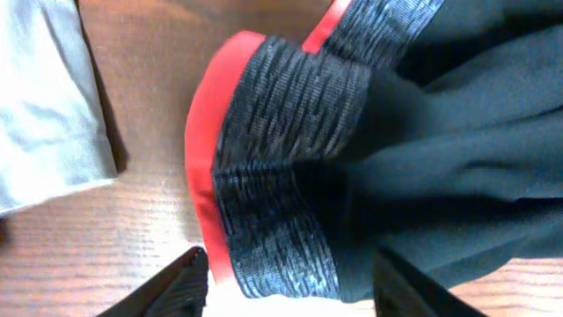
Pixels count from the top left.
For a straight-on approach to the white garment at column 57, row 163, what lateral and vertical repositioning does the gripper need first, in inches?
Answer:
3.6 inches left; 0.8 inches up.
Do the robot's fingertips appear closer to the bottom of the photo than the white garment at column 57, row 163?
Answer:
Yes.
